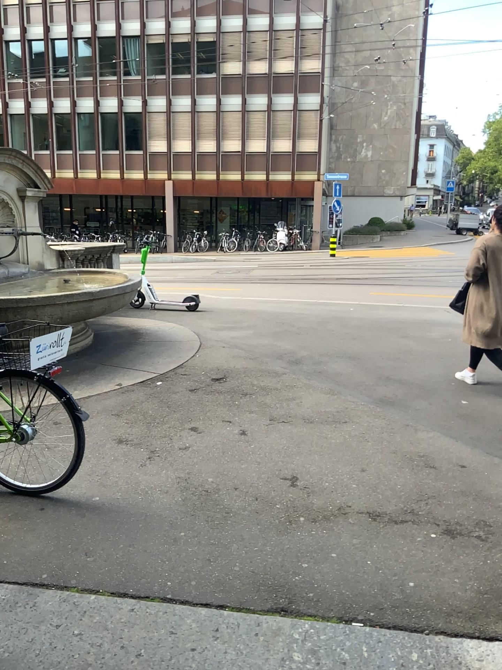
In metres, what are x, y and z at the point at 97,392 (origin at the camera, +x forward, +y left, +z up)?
(4.78, 1.32, -0.56)

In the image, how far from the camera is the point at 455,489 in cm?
319

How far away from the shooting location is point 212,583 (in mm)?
2316

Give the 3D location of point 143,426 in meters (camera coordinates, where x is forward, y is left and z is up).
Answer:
(4.07, 0.78, -0.73)

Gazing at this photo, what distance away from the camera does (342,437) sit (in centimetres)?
397

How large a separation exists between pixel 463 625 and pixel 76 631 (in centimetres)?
145

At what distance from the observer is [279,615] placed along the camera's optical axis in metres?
2.13

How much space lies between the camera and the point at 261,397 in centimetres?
479

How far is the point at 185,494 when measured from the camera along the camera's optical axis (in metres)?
3.08

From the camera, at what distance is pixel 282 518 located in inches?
112

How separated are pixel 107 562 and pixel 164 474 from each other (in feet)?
2.96

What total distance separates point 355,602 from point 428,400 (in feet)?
9.03

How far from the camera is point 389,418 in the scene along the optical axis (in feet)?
14.2

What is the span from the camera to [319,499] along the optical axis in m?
3.06

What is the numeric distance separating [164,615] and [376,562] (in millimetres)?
969

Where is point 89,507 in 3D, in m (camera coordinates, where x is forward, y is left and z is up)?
(2.91, 0.85, -0.95)

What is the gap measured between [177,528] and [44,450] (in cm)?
128
